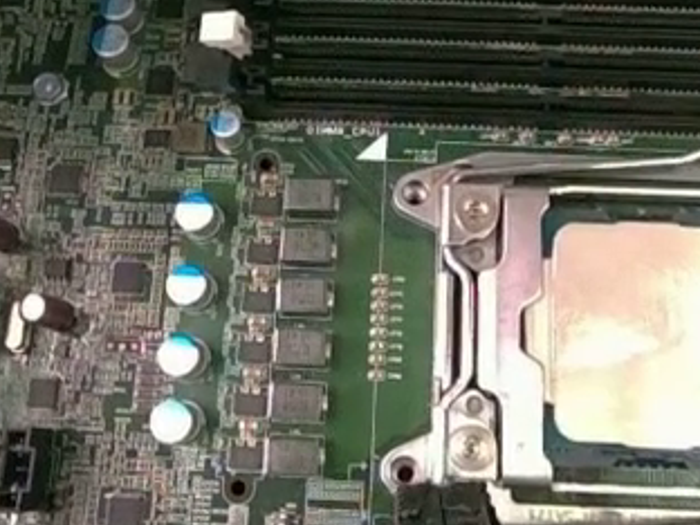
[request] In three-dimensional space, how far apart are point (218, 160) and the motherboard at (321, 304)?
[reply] Somewhere around 40 mm.
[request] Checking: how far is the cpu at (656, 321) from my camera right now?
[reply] I'd estimate 172 mm.
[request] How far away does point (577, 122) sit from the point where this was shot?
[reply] Close to 187 mm.
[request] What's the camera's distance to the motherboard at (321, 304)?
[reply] 178 mm.
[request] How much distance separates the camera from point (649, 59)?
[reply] Roughly 189 mm from the viewpoint.
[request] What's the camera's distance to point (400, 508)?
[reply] About 168 mm from the camera.
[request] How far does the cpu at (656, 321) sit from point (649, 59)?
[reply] Somewhere around 58 mm.
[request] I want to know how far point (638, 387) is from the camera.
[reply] It's about 170 mm away.
